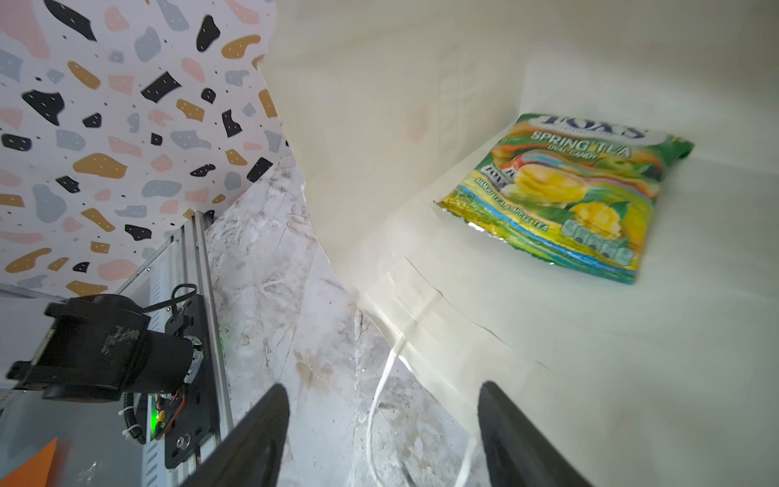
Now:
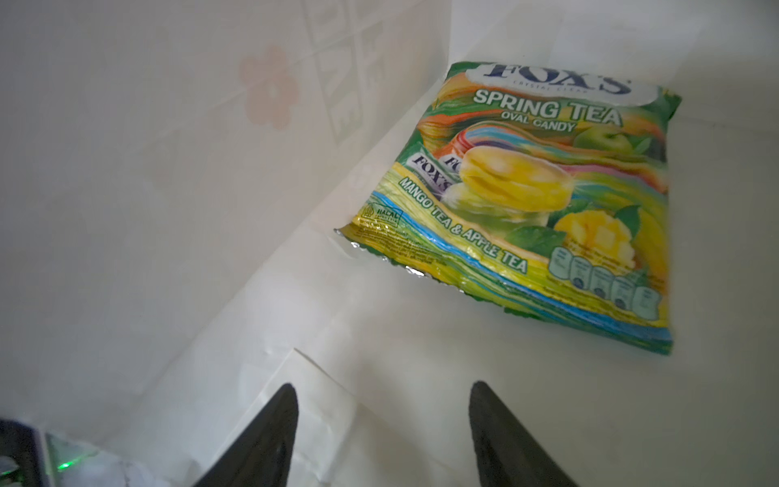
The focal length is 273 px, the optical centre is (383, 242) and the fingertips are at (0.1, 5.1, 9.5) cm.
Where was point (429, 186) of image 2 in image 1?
[493, 183]
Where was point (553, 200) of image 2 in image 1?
[572, 196]
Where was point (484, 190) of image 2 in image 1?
[528, 189]
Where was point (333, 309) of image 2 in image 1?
[427, 243]
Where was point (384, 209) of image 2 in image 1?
[463, 193]
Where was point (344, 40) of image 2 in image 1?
[454, 101]
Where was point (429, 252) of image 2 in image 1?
[488, 219]
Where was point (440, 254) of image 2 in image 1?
[495, 220]
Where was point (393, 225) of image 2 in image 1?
[468, 202]
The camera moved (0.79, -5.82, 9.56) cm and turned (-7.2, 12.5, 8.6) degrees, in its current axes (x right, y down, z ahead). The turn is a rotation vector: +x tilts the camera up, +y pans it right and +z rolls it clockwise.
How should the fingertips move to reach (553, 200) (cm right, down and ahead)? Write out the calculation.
Match in image 1: (572, 196)
Lens distortion: small
Corrected for the turn = (572, 196) rotated by (7.2, -12.5, -8.6) degrees = (489, 145)
Disparity in x = 489 − 553 = -64 px
Pixels from centre = 489 − 383 = 106 px
Depth = (focal length × move right − pixels from centre × move ahead) / disparity = (273 × 0.79 − 106 × 9.56) / (-64) = (215.67 − 1013.36) / (-64) = -797.69 / (-64) = 12.5 cm
Right of the camera = (x − centre x) × depth / focal length = (553 − 383) × 12.5 / 273 = 7.8 cm
Down from the camera = (y − centre y) × depth / focal length = (200 − 242) × 12.5 / 273 = -1.9 cm
From the fingertips = (right, down, depth) − fingertips = (7.8, -1.9, 12.5) − (0.1, 5.1, 9.5) = (7.7, -7.0, 3.0) cm
Would the fingertips close on that exact spot? no
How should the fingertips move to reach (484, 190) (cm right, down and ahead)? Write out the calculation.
Match in image 1: (528, 189)
Lens distortion: small
Corrected for the turn = (528, 189) rotated by (7.2, -12.5, -8.6) degrees = (451, 142)
Disparity in y = 142 − 190 = -48 px
Pixels from centre = 142 − 242 = -100 px
Depth = (focal length × move down − pixels from centre × move ahead) / disparity = (273 × (-5.82) − (-100) × 9.56) / (-48) = (-1588.86 − (-956)) / (-48) = -632.86 / (-48) = 13.2 cm
Right of the camera ≈ 4.9 cm
Down from the camera ≈ -2.3 cm
From the fingertips = (right, down, depth) − fingertips = (4.9, -2.3, 13.2) − (0.1, 5.1, 9.5) = (4.8, -7.4, 3.7) cm
Would the fingertips close on that exact spot? no
